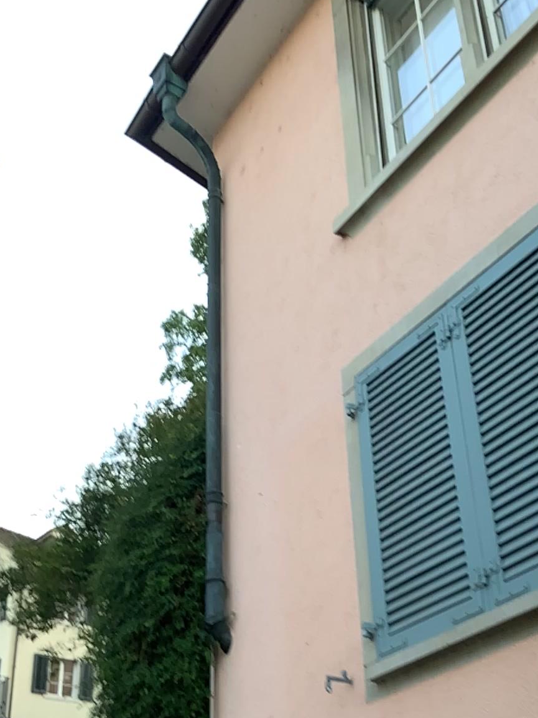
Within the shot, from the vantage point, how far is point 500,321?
407 cm

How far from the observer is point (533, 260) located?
399 cm

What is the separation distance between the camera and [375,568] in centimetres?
431

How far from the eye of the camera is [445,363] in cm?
430

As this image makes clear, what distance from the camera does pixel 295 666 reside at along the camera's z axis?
4.66 metres

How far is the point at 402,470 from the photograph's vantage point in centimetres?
435

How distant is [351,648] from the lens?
4292 mm

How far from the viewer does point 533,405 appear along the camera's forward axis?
375cm
